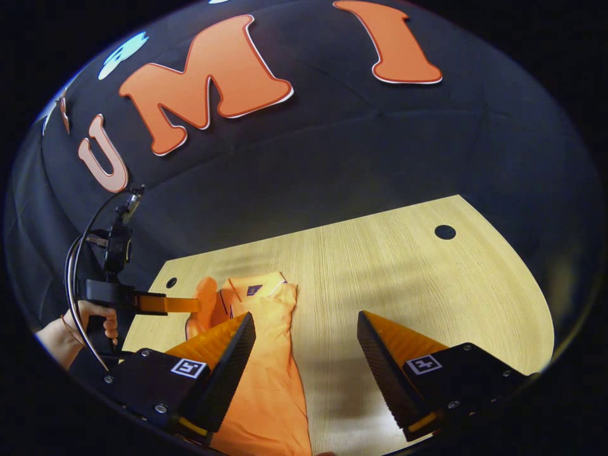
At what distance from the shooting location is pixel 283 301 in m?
0.373

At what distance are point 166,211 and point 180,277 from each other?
0.252 meters

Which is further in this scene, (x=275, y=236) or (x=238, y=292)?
(x=275, y=236)

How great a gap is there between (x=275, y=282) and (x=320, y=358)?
21.1 cm

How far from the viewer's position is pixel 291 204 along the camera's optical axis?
19.96 inches

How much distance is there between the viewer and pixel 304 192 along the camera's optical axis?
18.86 inches

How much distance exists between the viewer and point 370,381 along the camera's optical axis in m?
0.199

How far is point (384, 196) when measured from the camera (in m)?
0.484

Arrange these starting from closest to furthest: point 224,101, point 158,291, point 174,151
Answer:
point 224,101
point 174,151
point 158,291

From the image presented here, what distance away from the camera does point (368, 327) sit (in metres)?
0.116

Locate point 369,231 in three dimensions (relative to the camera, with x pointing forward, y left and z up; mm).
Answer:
(483, -161, -9)

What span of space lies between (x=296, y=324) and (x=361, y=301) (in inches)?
4.96

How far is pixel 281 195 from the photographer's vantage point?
1.593 feet

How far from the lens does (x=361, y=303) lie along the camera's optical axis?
327 millimetres

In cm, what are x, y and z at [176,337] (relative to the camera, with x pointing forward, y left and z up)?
(36.0, 31.6, -30.7)

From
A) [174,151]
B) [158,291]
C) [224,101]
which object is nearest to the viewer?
[224,101]

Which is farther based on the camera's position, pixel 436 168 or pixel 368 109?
pixel 436 168

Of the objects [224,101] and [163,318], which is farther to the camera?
[163,318]

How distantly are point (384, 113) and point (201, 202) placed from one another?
1.644 ft

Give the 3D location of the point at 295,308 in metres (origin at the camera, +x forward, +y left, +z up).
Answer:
(0.365, 0.016, -0.175)

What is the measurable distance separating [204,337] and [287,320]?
0.871ft

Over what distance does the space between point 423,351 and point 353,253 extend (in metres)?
0.369

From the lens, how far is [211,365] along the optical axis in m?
0.070
